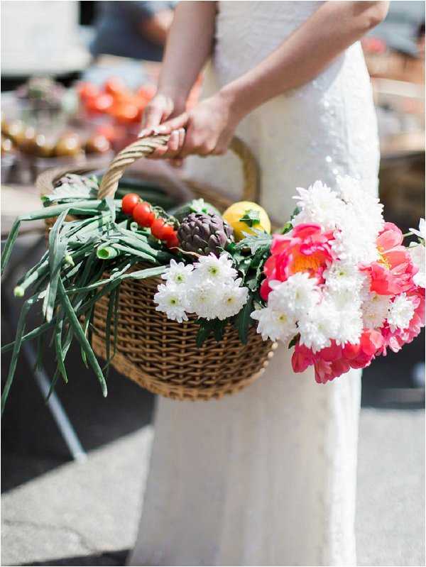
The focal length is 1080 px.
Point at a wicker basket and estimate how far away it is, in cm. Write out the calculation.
Pixel: (167, 338)
Edge pixels: (133, 145), (195, 398)
Size in pixels = sqrt((195 - 133)**2 + (398 - 145)**2) = 260 px
True size ~ 37.3 cm
Depth = focal length * true size / size in pixels = 1080 * 37.3 / 260 = 154.9 cm
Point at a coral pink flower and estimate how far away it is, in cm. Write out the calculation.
Pixel: (339, 356)
Edge pixels: (292, 368), (383, 345)
Size in pixels = sqrt((383 - 292)**2 + (368 - 345)**2) = 94 px
True size ~ 11.9 cm
Depth = focal length * true size / size in pixels = 1080 * 11.9 / 94 = 136.7 cm
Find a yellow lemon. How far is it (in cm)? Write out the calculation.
Pixel: (246, 218)
Edge pixels: (222, 215), (270, 222)
Size in pixels = sqrt((270 - 222)**2 + (222 - 215)**2) = 49 px
True size ~ 6.9 cm
Depth = focal length * true size / size in pixels = 1080 * 6.9 / 49 = 152.1 cm
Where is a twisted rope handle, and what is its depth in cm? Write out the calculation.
Pixel: (162, 140)
Edge pixels: (111, 163), (257, 167)
Size in pixels = sqrt((257 - 111)**2 + (167 - 163)**2) = 146 px
True size ~ 21.2 cm
Depth = focal length * true size / size in pixels = 1080 * 21.2 / 146 = 156.8 cm
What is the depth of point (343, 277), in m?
1.342
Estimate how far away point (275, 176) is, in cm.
174.7
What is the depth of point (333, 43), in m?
1.620
